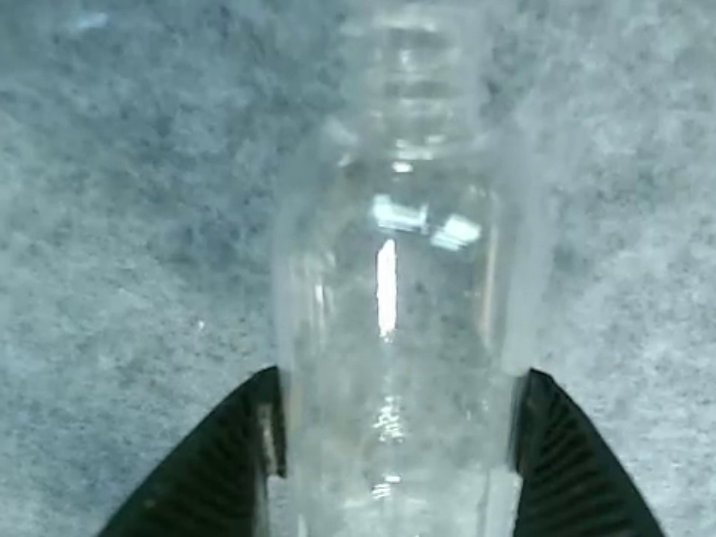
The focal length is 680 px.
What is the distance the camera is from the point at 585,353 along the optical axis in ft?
0.426

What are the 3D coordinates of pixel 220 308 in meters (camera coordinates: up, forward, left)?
(-0.008, 0.137, 0.027)

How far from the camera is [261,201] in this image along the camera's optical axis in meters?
0.124

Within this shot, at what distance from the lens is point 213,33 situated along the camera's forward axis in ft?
0.363

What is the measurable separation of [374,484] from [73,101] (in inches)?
3.47

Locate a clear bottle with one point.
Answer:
(395, 254)

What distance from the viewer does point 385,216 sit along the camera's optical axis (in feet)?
0.374

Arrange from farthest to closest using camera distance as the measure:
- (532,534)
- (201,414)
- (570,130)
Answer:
(201,414), (570,130), (532,534)

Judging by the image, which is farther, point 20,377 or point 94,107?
point 20,377

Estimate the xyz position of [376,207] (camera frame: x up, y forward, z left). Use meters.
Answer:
(0.010, 0.114, -0.003)

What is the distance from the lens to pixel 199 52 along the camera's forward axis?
0.370ft

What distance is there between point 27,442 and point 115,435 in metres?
0.022

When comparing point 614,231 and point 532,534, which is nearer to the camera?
point 532,534

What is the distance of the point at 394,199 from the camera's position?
0.113 metres

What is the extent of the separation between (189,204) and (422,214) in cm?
4.4

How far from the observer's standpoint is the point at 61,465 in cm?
16.8

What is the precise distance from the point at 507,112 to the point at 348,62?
0.026 m

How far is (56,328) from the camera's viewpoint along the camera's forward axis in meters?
0.146
